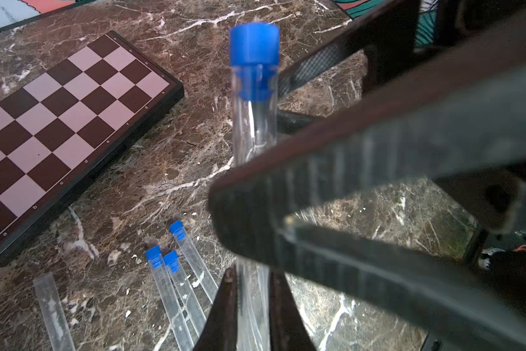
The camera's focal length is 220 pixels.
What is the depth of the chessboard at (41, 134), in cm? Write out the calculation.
Actual span: about 14.7 cm
Endpoints: (6, 97), (88, 184)
Span in pixels = sqrt((88 - 6)^2 + (184 - 97)^2) = 120 px
Distance from the camera = focal length * actual span / span in pixels = 220 * 14.7 / 120 = 26.9 cm
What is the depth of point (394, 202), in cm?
34.1
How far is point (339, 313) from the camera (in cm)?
27.0
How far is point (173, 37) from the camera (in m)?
0.39
